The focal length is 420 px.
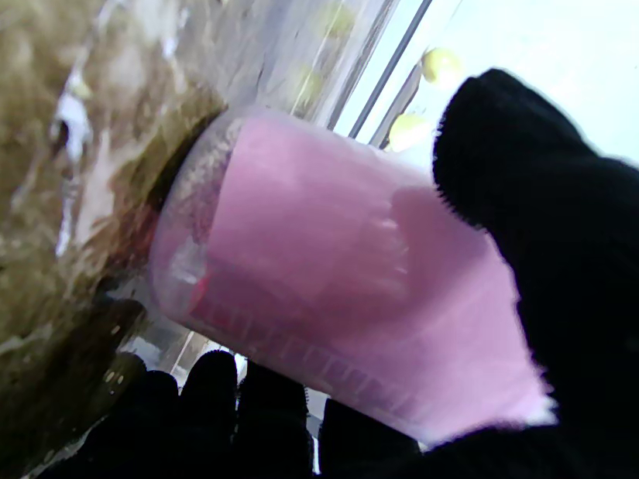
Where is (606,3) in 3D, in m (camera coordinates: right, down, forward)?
(0.306, -0.254, 0.484)

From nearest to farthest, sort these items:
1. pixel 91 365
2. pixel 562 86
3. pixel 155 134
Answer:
pixel 155 134 → pixel 91 365 → pixel 562 86

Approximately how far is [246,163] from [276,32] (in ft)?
0.154

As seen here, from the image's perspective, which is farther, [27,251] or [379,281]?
[379,281]

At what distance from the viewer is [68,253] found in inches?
2.61

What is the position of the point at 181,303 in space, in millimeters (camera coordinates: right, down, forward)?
(-31, 14, 92)

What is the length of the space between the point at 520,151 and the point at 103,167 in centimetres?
6.7

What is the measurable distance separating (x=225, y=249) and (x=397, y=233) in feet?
0.116

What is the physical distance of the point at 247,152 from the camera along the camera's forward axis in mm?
90

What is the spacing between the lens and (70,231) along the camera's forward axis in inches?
2.52

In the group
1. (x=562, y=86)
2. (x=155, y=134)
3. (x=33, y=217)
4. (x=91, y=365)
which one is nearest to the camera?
(x=33, y=217)

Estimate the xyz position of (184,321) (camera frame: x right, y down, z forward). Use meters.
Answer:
(-0.031, 0.019, 0.095)

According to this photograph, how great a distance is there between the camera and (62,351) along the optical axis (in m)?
0.079

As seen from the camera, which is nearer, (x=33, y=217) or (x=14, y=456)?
(x=33, y=217)

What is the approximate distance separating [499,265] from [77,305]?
0.082 metres

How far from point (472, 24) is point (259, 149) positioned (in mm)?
480

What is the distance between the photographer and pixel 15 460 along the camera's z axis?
0.081 meters

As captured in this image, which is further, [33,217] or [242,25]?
[242,25]

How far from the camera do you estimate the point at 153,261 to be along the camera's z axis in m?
0.091

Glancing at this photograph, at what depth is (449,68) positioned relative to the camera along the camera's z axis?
0.481 metres

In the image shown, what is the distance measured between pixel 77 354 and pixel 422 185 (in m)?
0.083

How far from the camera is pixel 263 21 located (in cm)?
9.9

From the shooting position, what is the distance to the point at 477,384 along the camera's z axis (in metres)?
0.093
